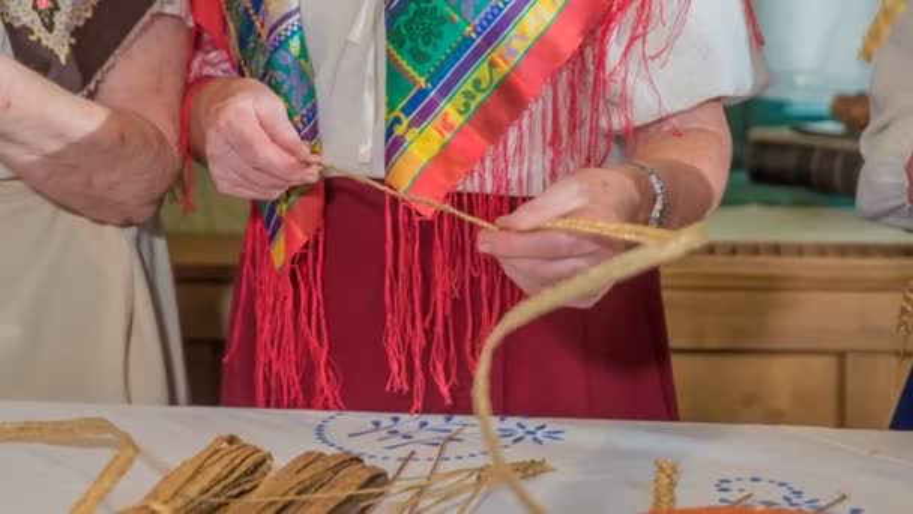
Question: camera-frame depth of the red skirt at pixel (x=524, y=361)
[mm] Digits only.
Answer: 2346

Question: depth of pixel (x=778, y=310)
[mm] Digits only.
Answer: 3316

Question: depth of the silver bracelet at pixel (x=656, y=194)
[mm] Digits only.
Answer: 2060

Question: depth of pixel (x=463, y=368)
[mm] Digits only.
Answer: 2337

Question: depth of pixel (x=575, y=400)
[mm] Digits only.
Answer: 2338

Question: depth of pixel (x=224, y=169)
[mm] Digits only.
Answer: 2169

